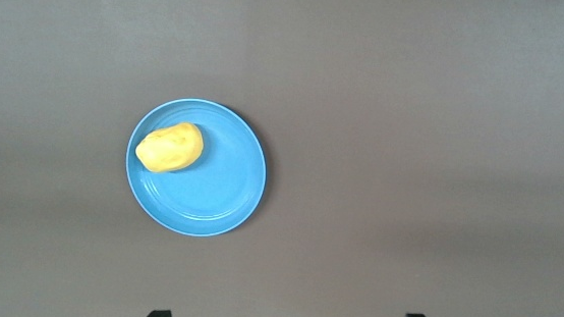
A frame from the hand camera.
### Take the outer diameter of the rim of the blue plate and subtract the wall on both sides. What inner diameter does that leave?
Roughly 19 cm

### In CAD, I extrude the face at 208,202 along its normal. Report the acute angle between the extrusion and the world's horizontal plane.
Roughly 88°

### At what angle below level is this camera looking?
Roughly 77°

